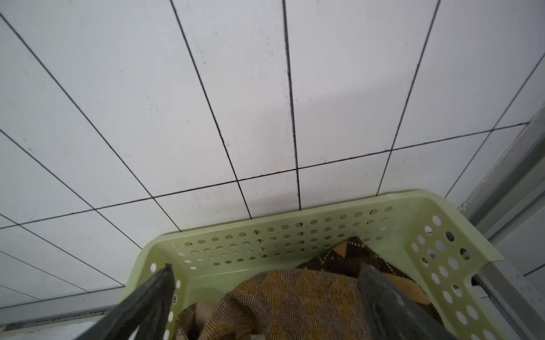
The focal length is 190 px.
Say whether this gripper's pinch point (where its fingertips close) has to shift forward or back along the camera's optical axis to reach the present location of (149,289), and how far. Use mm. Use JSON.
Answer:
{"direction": "back", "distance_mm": 18}

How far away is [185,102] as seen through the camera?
0.123m

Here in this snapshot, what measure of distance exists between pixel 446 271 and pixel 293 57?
0.224 metres

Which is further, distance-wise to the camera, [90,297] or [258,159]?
[90,297]

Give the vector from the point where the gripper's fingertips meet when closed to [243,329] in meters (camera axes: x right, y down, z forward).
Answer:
(-0.015, 0.053, 0.037)

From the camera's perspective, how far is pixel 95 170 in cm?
15.1

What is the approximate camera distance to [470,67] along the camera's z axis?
0.407 feet

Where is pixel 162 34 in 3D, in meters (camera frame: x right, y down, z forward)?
(-0.054, -0.067, 0.101)

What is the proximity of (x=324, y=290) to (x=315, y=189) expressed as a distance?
8.0 centimetres

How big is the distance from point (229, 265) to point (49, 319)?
27.1 cm

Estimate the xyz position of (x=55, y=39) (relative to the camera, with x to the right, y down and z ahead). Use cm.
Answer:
(-10.8, -6.3, 9.8)

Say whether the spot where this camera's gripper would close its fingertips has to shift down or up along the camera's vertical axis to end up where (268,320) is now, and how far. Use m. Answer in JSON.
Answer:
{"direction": "down", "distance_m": 0.050}

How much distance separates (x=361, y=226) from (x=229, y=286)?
0.545 ft

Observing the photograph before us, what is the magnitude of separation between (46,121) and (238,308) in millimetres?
176

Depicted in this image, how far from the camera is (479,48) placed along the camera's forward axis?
4.61 inches

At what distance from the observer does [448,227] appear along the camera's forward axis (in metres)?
0.165

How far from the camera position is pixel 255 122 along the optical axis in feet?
0.446

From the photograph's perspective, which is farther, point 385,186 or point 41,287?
point 41,287

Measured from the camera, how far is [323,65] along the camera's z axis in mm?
116

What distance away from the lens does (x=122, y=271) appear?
0.252 m

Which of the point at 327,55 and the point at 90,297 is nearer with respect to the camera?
the point at 327,55

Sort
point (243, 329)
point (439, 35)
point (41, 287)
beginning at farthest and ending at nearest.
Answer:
point (41, 287)
point (243, 329)
point (439, 35)

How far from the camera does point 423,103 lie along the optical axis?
0.451 ft

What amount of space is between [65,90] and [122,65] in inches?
1.58

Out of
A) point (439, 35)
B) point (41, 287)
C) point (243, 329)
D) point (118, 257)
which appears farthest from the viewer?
point (41, 287)

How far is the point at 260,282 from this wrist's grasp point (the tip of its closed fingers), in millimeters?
70

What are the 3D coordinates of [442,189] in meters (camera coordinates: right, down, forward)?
(0.184, 0.019, 0.197)
